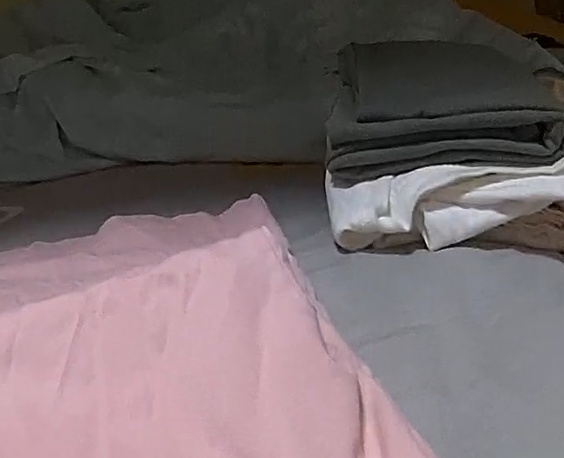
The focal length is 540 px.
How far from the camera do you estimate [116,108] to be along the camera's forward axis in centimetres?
56.8

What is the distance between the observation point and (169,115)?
0.553 m

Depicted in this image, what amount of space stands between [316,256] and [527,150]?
0.145 meters

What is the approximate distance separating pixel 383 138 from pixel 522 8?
1.085 m

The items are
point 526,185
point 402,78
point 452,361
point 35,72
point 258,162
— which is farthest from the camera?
point 35,72

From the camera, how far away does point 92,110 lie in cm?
57.7

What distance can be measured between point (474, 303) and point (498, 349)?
3.9cm

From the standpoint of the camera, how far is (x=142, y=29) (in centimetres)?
89.0

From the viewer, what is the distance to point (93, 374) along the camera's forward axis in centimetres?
17.7

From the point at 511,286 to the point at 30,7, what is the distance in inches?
37.54

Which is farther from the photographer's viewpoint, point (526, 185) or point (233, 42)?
point (233, 42)

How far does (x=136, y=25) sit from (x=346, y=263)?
77.0cm

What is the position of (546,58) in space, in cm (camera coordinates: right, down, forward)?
(30.4, -21.2, 54.7)

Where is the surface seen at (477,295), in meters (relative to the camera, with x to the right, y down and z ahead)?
(0.100, 0.028, 0.263)

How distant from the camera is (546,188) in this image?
29.4cm

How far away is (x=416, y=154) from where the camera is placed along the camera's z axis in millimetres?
313

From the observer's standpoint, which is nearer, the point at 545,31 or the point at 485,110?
the point at 485,110

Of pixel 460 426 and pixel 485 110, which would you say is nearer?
pixel 460 426

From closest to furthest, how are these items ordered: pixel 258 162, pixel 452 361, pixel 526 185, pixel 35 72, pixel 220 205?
pixel 452 361, pixel 526 185, pixel 220 205, pixel 258 162, pixel 35 72

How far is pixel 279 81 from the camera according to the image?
0.592 m

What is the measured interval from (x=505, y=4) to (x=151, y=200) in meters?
1.072

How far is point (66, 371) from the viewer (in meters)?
0.180

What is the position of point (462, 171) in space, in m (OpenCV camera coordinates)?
(0.106, -0.038, 0.306)
